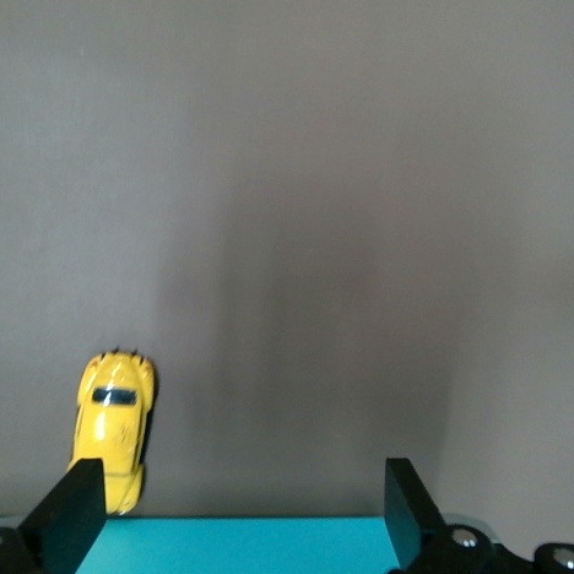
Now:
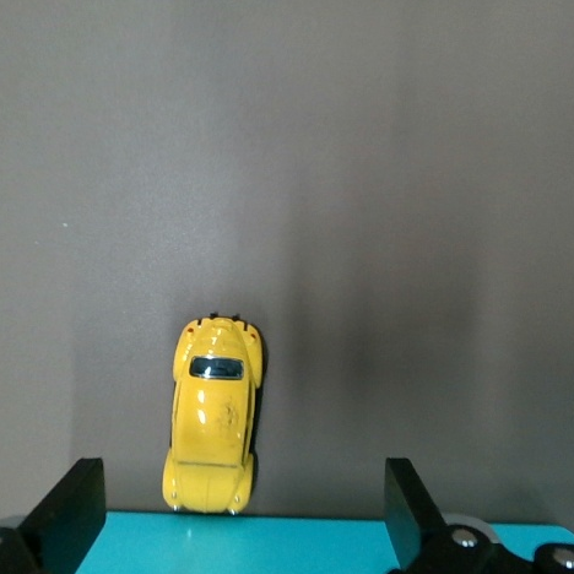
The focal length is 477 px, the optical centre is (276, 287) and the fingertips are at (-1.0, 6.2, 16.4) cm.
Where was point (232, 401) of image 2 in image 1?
[126, 423]
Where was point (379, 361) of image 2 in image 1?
[249, 391]
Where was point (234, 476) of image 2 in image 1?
[125, 483]
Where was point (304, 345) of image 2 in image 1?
[190, 376]
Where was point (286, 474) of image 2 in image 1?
[170, 481]
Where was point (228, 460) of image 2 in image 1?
[120, 470]
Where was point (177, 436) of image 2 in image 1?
[78, 451]
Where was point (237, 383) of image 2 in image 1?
[131, 408]
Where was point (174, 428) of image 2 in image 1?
[76, 445]
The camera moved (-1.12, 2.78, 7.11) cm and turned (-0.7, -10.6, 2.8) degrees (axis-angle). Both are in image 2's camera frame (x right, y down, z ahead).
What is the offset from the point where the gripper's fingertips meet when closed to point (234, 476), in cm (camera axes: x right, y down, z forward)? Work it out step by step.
In image 1: (125, 483)
Lens distortion: small
Corrected for the turn = (125, 483) rotated by (0.7, 10.6, -2.8) degrees = (227, 474)
Parallax in x = 227 - 234 = -7 px, too small to triangulate
Estimated depth ~ 24.9 cm
Right of the camera = (x - centre x) * depth / focal length = (234 - 276) * 24.9 / 477 = -2.2 cm
Down from the camera = (y - centre y) * depth / focal length = (476 - 287) * 24.9 / 477 = 9.9 cm
Offset = (right, down, depth) - fingertips = (-2.2, 9.9, 24.9) - (-1.0, 6.2, 16.4) = (-1.2, 3.7, 8.5) cm
If I closed now, would that point be between the fingertips? no
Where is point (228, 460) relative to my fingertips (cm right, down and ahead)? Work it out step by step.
In image 1: (120, 470)
Lens distortion: small
Corrected for the turn = (120, 470) rotated by (0.7, 10.6, -2.8) degrees = (222, 461)
Parallax in x = 222 - 228 = -6 px, too small to triangulate
Estimated depth ~ 24.0 cm
Right of the camera = (x - centre x) * depth / focal length = (228 - 276) * 24.0 / 477 = -2.4 cm
Down from the camera = (y - centre y) * depth / focal length = (460 - 287) * 24.0 / 477 = 8.7 cm
Offset = (right, down, depth) - fingertips = (-2.4, 8.7, 24.0) - (-1.0, 6.2, 16.4) = (-1.4, 2.5, 7.6) cm
If I closed now, would that point be between the fingertips? no
